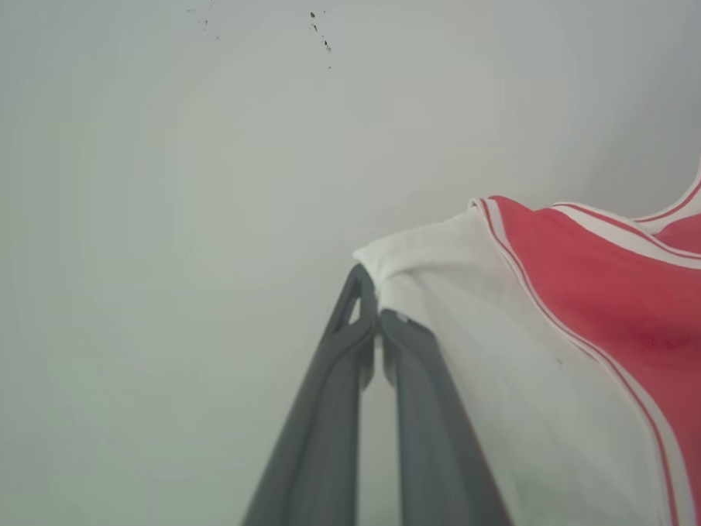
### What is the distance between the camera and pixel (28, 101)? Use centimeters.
32.0 cm

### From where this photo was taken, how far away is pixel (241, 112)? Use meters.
0.346 m

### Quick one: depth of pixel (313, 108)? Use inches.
13.9 in

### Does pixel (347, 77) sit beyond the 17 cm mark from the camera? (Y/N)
Y

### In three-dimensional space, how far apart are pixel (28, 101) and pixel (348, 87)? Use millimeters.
264 mm

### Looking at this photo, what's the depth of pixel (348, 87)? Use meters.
0.353 m

